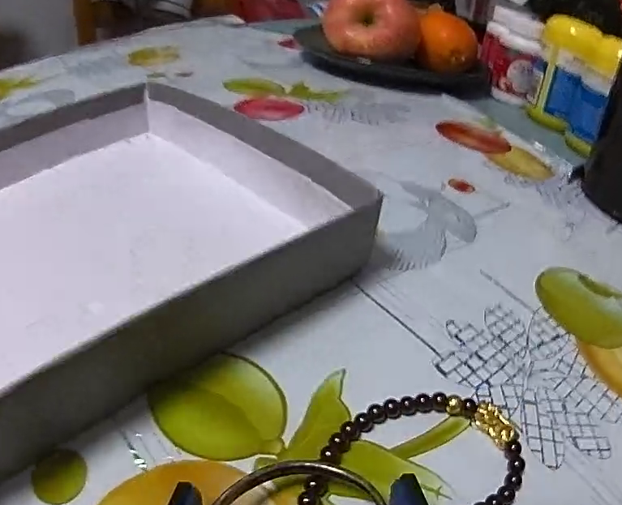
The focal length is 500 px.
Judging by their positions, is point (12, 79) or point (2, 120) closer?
point (2, 120)

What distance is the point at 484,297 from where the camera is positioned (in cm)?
21.1

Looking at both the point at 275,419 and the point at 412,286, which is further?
the point at 412,286

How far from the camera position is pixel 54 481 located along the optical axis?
12.3cm

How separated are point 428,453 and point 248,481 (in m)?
0.057

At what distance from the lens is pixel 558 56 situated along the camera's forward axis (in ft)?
1.303

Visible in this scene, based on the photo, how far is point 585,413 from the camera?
0.532 feet

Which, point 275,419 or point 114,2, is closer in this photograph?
point 275,419

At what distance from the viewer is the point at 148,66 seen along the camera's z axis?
0.468m

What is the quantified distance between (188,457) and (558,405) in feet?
0.437

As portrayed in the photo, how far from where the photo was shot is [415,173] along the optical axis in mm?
304

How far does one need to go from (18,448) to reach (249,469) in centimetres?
7.0

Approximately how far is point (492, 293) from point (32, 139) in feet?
0.860

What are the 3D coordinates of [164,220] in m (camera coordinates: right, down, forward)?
(-0.069, -0.017, 0.232)

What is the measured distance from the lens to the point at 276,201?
0.245m

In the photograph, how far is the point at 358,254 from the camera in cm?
20.3

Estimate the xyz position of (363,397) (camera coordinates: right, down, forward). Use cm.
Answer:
(1.8, 4.8, 16.0)
